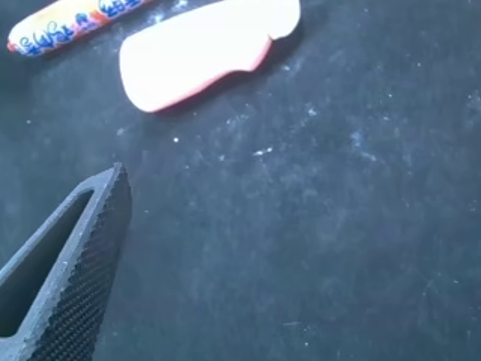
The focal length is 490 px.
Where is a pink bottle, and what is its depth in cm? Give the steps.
Pixel: (211, 41)
Edges: (123, 82), (300, 6)
Apparent size = √((300 - 123)² + (82 - 6)²) = 193 px
True size ≈ 11.9 cm
Distance = focal length · true size / apparent size = 490 · 11.9 / 193 = 30.2 cm
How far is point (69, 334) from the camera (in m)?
0.095
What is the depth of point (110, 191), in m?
0.119
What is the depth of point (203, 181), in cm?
28.9
